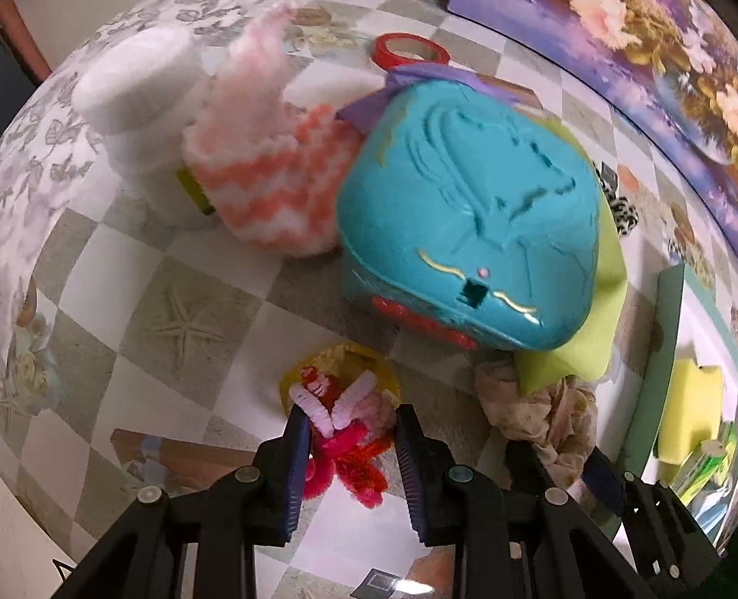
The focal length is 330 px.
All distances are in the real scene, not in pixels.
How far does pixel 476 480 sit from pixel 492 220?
0.216 ft

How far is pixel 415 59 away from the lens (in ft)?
0.681

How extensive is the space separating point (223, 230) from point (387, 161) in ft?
0.378

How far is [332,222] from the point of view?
0.149 meters

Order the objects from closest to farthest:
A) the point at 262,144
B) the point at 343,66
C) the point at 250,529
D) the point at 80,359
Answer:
1. the point at 250,529
2. the point at 262,144
3. the point at 80,359
4. the point at 343,66

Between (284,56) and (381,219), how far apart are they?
0.108 m

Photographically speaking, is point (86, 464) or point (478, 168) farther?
point (86, 464)

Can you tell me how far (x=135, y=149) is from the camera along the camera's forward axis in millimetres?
88

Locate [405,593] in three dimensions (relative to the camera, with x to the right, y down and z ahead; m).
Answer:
(0.024, 0.160, 0.123)

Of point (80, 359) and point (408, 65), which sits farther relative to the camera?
point (80, 359)

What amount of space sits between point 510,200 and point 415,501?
3.27 inches

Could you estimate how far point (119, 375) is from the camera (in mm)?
134

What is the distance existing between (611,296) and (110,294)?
0.928 feet

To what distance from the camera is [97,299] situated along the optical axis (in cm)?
14.1

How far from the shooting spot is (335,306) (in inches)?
6.18

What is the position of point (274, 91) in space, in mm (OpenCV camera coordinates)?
(-37, -87, 110)

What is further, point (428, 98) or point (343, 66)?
point (343, 66)

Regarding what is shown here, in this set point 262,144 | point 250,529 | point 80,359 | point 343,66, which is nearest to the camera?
point 250,529

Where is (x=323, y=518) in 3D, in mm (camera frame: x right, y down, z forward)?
(-21, 106, 131)

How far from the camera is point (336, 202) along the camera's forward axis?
8.3cm

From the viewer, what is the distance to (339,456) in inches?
3.99

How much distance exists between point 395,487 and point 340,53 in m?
0.299

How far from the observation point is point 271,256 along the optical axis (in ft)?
0.523
